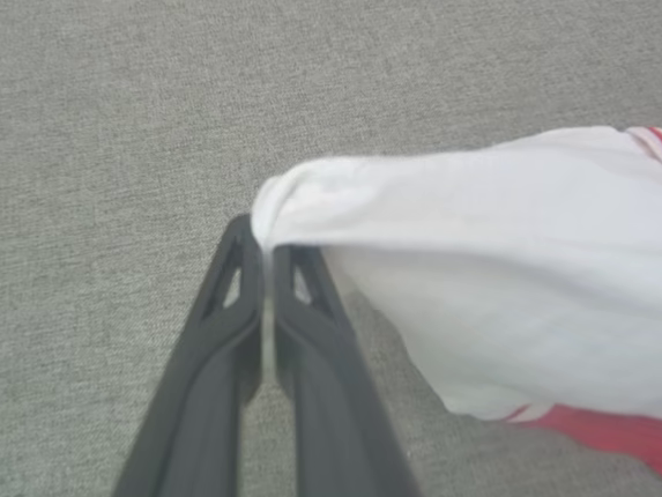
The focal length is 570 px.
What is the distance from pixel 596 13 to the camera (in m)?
0.255

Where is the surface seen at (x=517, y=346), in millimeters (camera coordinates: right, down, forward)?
(34, 18, 109)

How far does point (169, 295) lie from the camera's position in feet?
0.621

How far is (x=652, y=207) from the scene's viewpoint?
0.109m

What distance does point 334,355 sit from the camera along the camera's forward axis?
0.073 metres

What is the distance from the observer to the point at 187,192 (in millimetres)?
206

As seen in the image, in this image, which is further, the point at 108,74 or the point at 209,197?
the point at 108,74

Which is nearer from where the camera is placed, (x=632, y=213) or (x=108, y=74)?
(x=632, y=213)

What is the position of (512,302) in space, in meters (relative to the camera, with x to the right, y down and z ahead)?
(0.033, 0.009, 0.105)

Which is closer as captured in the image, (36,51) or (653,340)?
(653,340)

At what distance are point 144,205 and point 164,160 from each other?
0.021 metres

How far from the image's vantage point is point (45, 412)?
0.173 m

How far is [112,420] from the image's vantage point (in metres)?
0.173

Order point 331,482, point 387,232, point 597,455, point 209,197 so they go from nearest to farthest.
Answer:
point 331,482 → point 387,232 → point 597,455 → point 209,197

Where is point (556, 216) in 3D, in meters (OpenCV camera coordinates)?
(0.041, -0.006, 0.105)

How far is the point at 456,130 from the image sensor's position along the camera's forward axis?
8.79 inches

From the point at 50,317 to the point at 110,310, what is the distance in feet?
0.065

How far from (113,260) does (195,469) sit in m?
0.146

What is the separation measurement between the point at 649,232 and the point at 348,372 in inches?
2.70

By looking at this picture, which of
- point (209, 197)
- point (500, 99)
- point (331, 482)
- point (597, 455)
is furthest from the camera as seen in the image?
point (500, 99)

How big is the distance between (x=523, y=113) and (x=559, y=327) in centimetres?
14.4

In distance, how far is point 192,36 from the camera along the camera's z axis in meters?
0.244
